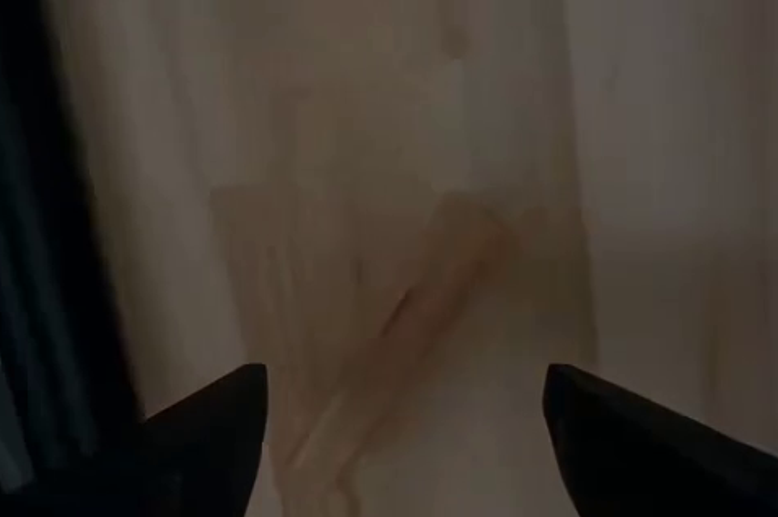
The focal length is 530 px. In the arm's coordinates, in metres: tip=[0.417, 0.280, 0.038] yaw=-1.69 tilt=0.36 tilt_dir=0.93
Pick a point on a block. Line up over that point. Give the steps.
Block: pixel (415, 295)
Where the gripper would land: (445, 350)
Gap right in the picture ≈ -0.008 m
Gap up in the picture ≈ 0.015 m
Picture right, in the arm's axes = (cos(yaw), sin(yaw)) = (cos(-1.69), sin(-1.69)) = (-0.119, -0.993)
Picture up, in the arm's axes = (-sin(yaw), cos(yaw)) = (0.993, -0.119)
Move = gap right × picture right + gap up × picture up = -0.008 × (-0.119, -0.993) + 0.015 × (0.993, -0.119) = (0.016, 0.006) m
Goal = tip + move = (0.417, 0.280) + (0.016, 0.006) = (0.433, 0.286) m
Length of the move = √(0.016² + 0.006²) = 0.017 m
Already lined up (within 0.02 m)? 0.017 < 0.02, so yes
